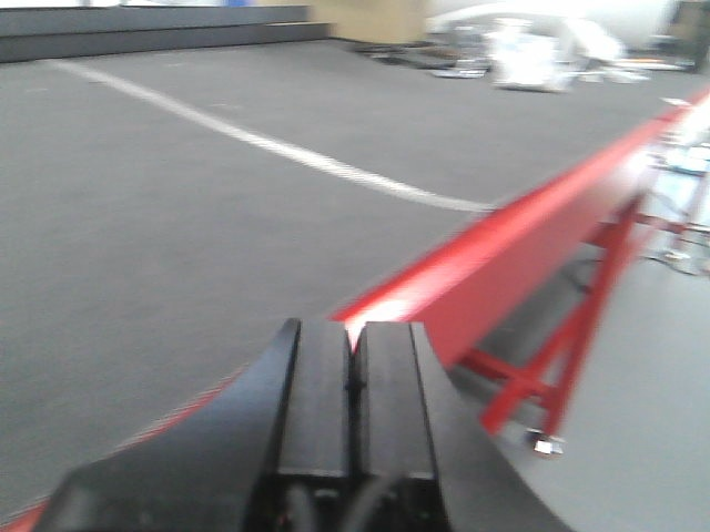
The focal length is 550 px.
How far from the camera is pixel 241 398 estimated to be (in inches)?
3.52

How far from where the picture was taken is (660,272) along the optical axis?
2.308 metres

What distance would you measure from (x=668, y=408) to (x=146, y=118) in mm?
1605

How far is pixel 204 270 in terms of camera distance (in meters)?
0.385

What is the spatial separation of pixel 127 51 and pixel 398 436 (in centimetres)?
135.2

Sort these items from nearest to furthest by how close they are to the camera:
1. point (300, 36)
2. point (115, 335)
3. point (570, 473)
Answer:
point (115, 335), point (570, 473), point (300, 36)

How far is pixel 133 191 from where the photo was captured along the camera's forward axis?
1.635 ft

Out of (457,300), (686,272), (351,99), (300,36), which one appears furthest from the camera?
(686,272)

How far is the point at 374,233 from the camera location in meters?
0.457

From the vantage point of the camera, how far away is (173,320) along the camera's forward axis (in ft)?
1.047

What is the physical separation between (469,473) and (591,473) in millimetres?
1521

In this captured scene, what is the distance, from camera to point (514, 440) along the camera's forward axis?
144.0cm

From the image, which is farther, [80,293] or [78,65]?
[78,65]

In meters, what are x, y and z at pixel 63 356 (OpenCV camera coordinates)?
(-0.144, 0.060, 0.286)

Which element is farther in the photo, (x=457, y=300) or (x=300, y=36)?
(x=300, y=36)

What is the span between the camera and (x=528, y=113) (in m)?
0.928

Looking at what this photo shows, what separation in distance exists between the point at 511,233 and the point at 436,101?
0.577m

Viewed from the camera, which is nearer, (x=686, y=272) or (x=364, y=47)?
(x=364, y=47)

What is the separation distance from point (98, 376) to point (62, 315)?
63 millimetres

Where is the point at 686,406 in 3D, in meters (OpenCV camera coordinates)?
(0.991, 0.480, 1.599)

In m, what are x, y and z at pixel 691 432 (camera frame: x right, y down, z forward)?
(0.951, 0.526, 1.508)

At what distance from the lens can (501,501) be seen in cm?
6.8

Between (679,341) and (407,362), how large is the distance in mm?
2125
